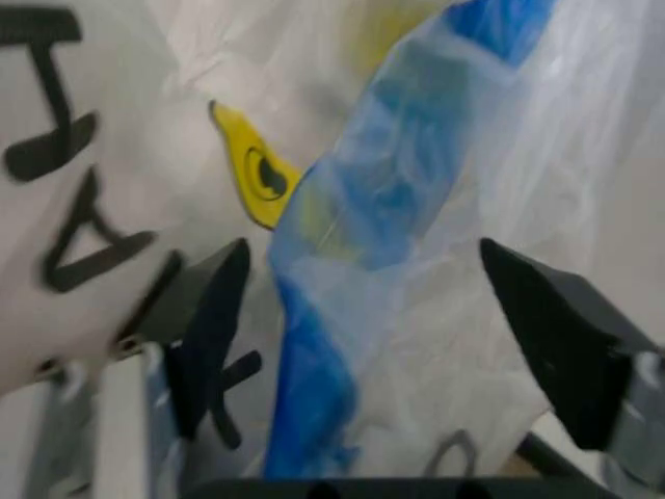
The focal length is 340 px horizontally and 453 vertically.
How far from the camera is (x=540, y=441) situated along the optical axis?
456 mm

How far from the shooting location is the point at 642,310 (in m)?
0.30

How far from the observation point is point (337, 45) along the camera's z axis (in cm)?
30.5

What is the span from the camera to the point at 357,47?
0.29 meters
